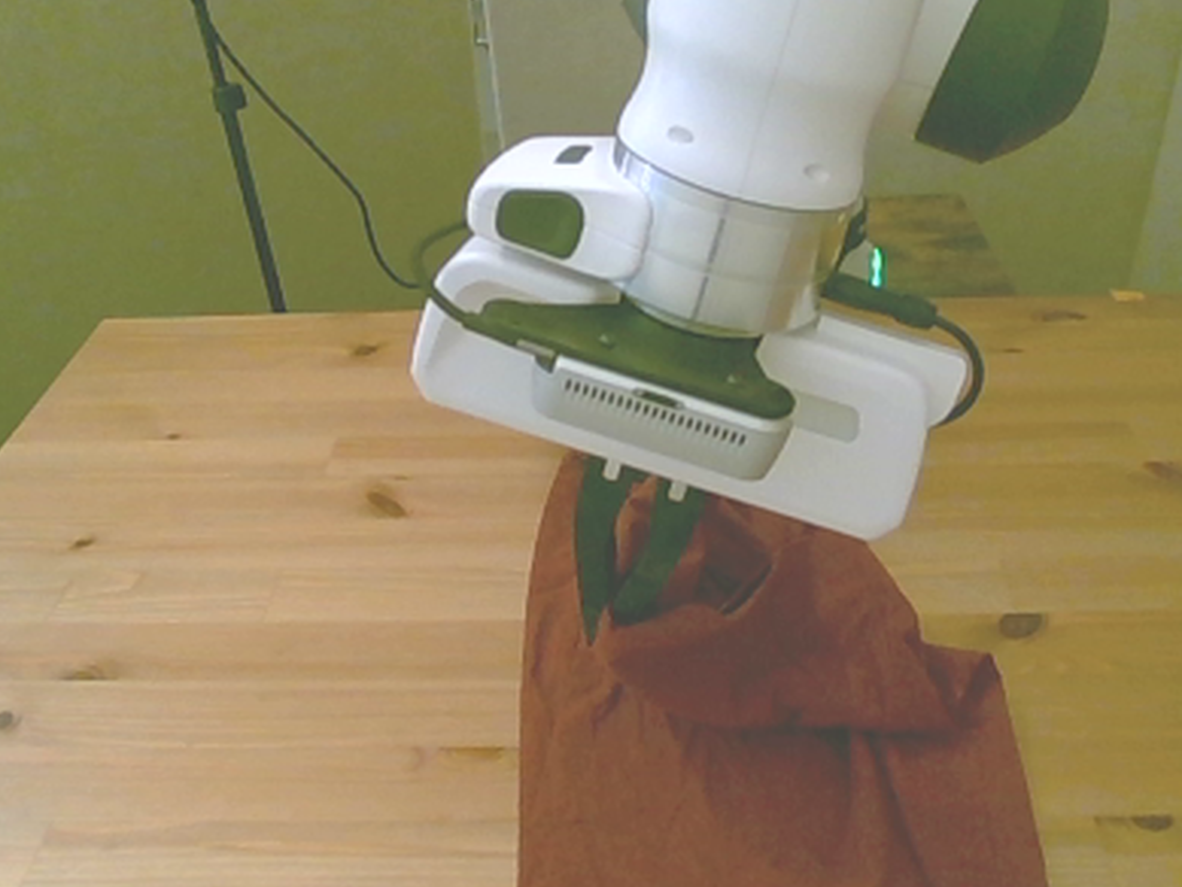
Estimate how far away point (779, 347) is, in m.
0.434
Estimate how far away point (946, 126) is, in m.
0.462
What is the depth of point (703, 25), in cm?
37.0
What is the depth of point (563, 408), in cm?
46.4
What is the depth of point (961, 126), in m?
0.459
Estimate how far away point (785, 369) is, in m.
0.438
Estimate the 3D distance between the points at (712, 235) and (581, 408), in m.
0.101
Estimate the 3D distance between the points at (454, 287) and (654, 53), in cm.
11.6
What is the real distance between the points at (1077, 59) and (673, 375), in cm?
19.2
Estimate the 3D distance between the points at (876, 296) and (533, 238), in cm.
12.6
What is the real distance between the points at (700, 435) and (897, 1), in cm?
17.4
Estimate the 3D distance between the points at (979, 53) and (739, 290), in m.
0.132
